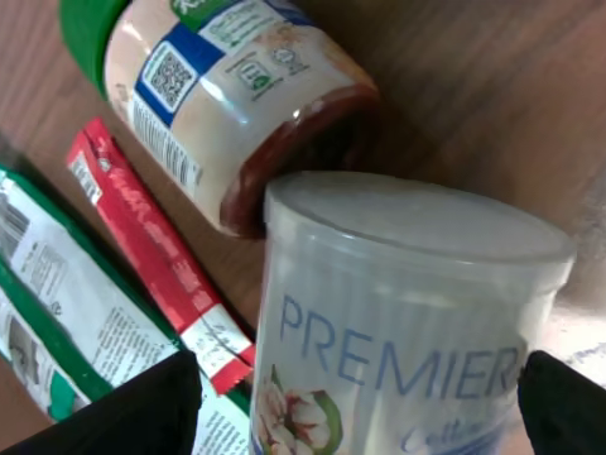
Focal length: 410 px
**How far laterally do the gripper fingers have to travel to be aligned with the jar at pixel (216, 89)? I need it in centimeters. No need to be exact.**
left by 3

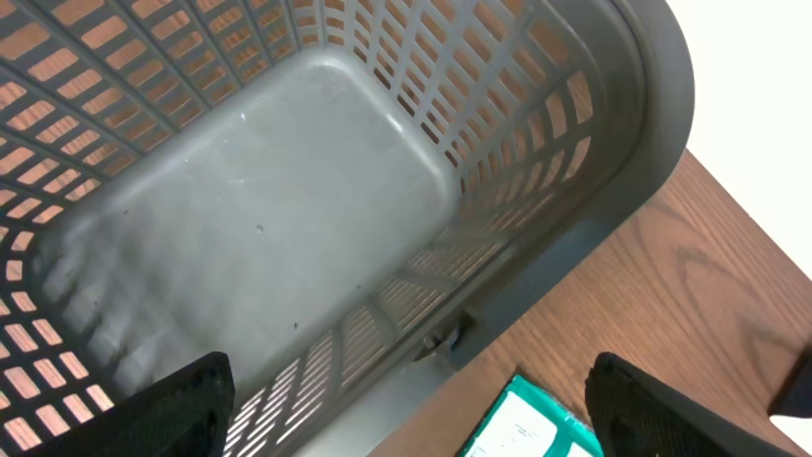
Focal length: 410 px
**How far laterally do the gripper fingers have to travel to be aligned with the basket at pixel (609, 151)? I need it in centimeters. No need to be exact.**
right by 10

